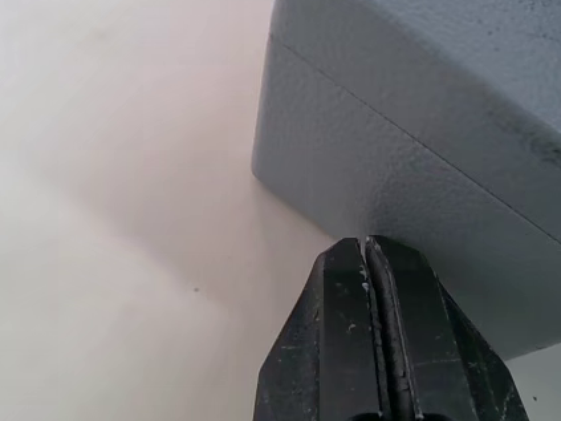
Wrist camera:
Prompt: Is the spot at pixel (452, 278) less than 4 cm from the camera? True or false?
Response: False

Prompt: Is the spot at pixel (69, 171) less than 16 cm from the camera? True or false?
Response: True

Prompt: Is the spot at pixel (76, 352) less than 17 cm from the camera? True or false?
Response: True

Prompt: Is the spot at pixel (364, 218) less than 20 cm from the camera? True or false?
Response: True

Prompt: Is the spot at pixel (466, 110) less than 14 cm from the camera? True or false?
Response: True

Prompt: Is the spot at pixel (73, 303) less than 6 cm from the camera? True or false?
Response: False

